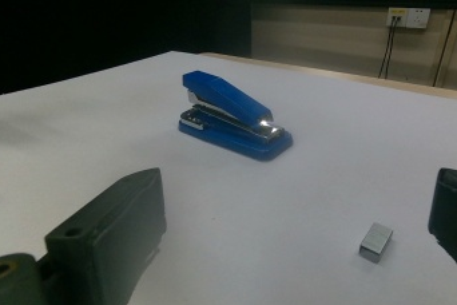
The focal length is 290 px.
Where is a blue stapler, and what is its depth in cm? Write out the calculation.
Position in the image: (227, 119)
Edges: (224, 146), (243, 93)
Size in pixels = √((243 − 224)² + (146 − 93)²) = 56 px
True size ≈ 5.6 cm
Depth = focal length × true size / size in pixels = 290 × 5.6 / 56 = 29.0 cm
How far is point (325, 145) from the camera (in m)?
0.29
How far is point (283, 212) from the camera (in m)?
0.21
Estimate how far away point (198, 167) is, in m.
0.27
